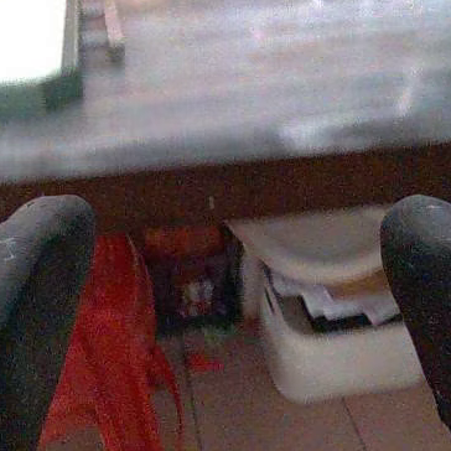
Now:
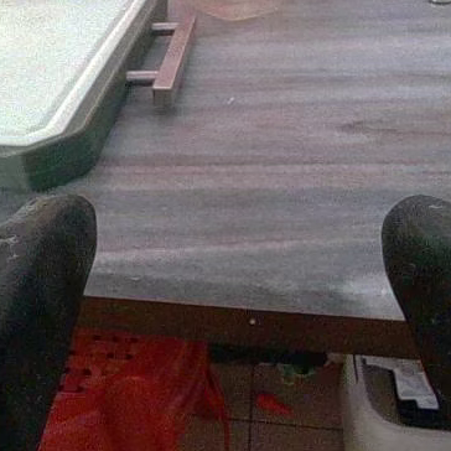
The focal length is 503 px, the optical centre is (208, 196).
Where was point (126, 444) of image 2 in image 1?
[101, 378]
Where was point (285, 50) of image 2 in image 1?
[188, 22]
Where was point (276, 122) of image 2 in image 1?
[201, 62]
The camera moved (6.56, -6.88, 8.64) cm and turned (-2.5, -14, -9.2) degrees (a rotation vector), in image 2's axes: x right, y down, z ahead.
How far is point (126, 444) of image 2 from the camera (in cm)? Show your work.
Match in image 1: (101, 378)
Lens distortion: small
Without the rotation = (101, 378) rotated by (2.5, 14, 9.2) degrees = (201, 340)
Disparity in y = 340 - 444 = -104 px
Pixels from centre = 340 - 196 = 144 px
Depth = (focal length * move down - pixels from centre * move ahead) / disparity = (503 * (-6.88) - 144 * 8.64) / (-104) = (-3460.64 - 1244.16) / (-104) = -4704.8 / (-104) = 45.2 cm
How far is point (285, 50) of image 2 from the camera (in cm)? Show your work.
Match in image 1: (188, 22)
Lens distortion: small
Without the rotation = (188, 22) rotated by (2.5, 14, 9.2) degrees = (344, 1)
Disparity in x = 344 - 285 = 59 px
Pixels from centre = 344 - 208 = 136 px
Depth = (focal length * move right - pixels from centre * move ahead) / disparity = (503 * 6.56 - 136 * 8.64) / 59 = (3299.68 - 1175.04) / 59 = 2124.64 / 59 = 36.0 cm
